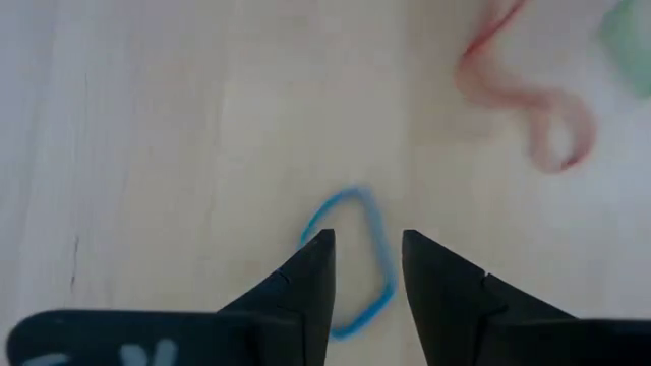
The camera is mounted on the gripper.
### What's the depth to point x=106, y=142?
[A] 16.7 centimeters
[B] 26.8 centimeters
[A] 16.7 centimeters

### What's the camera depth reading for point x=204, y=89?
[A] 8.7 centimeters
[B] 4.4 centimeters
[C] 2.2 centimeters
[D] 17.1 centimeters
[D] 17.1 centimeters

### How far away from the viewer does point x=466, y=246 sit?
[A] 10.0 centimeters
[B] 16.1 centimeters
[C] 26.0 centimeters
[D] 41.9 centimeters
[B] 16.1 centimeters

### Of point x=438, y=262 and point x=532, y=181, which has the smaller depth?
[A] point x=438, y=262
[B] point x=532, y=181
[A] point x=438, y=262

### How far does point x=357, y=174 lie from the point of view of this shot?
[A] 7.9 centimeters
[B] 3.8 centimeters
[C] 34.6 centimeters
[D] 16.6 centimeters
[D] 16.6 centimeters

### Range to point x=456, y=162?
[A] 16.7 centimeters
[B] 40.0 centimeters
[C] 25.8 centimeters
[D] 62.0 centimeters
[A] 16.7 centimeters

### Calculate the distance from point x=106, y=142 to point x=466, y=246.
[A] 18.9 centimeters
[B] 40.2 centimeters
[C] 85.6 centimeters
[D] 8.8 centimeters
[A] 18.9 centimeters

